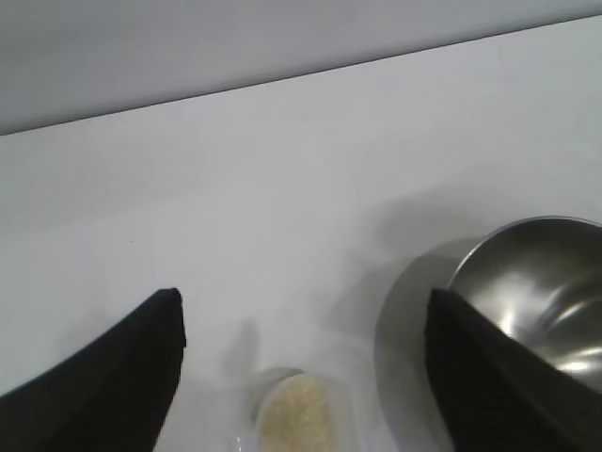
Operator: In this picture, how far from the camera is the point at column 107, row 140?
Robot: about 412 mm
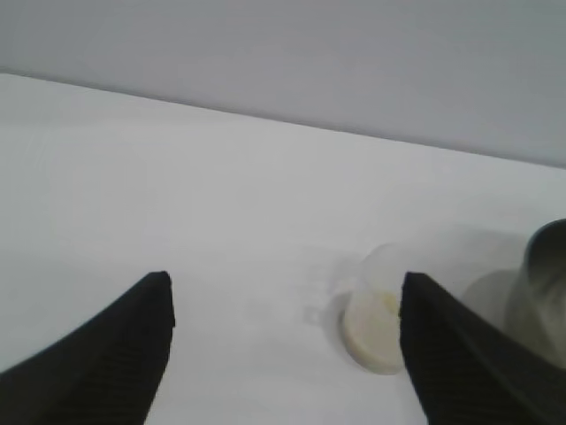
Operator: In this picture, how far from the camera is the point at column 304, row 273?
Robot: about 387 mm
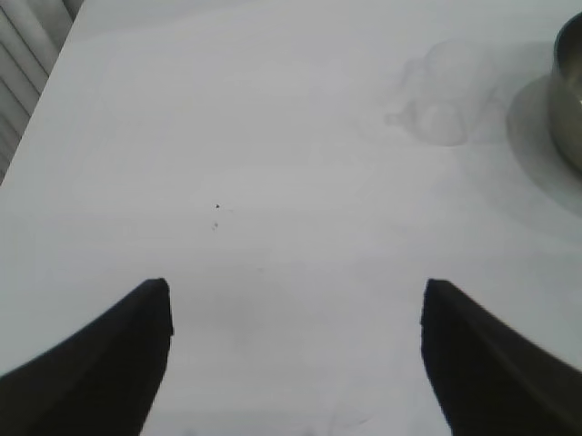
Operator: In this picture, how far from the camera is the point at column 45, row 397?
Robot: about 70 mm
